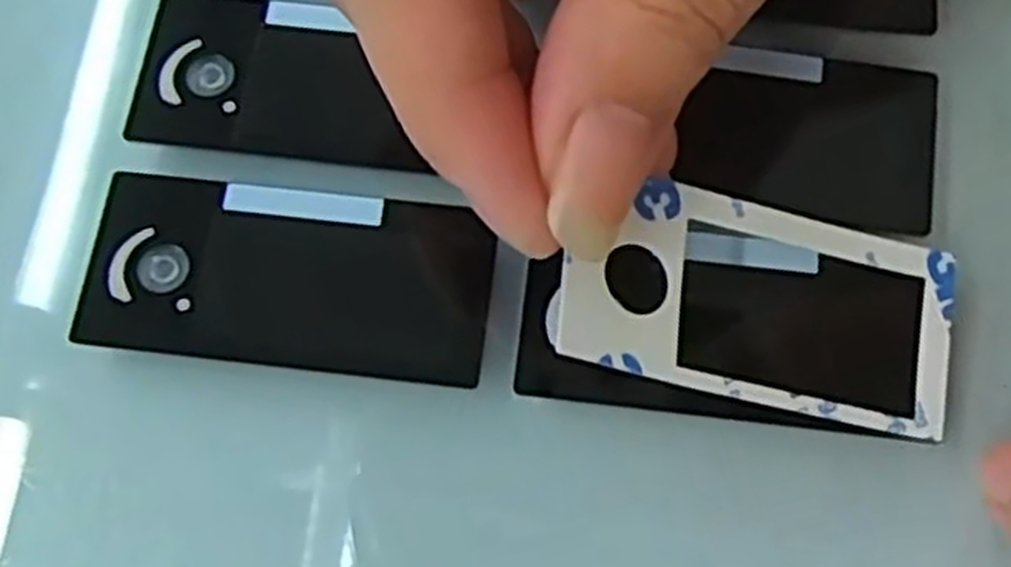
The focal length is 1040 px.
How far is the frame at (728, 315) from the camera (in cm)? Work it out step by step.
Opposite edges: (564, 254), (949, 356)
Actual span ≈ 5.3 cm
Span in pixels = √((949 − 564)² + (356 − 254)²) = 398 px
Distance from the camera = focal length × actual span ÷ span in pixels = 1040 × 5.3 ÷ 398 = 13.8 cm
